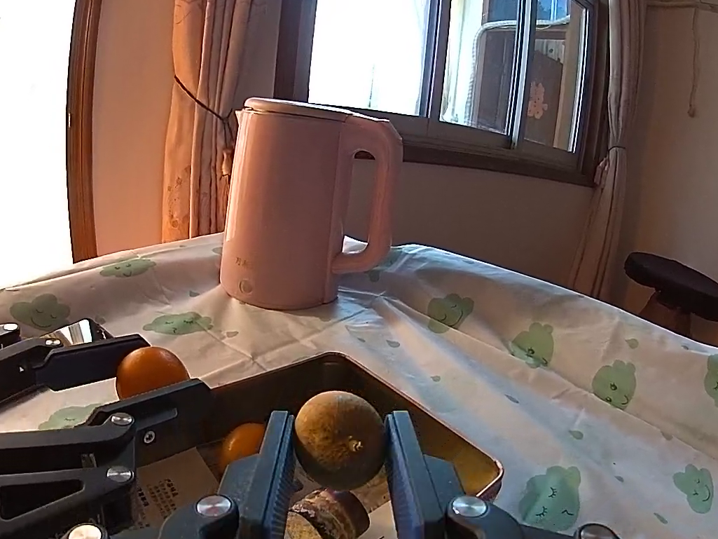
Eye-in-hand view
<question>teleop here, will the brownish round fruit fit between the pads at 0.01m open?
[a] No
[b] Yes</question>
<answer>a</answer>
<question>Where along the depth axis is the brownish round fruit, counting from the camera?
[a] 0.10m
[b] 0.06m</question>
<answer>a</answer>
